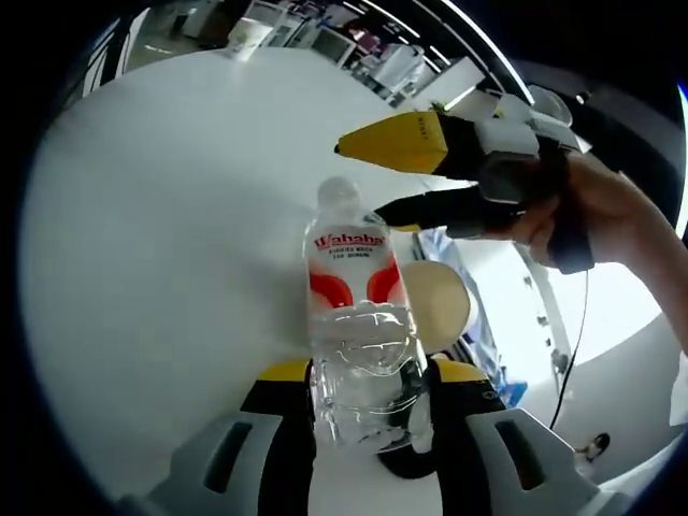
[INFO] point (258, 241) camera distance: 14 cm
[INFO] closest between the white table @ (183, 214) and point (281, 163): The white table @ (183, 214)
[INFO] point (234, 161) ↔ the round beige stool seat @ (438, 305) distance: 19 cm
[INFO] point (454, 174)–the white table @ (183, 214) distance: 16 cm
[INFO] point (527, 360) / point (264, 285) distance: 63 cm
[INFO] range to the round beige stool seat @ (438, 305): 15 cm
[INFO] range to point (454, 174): 10 cm
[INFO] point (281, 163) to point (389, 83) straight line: 263 cm
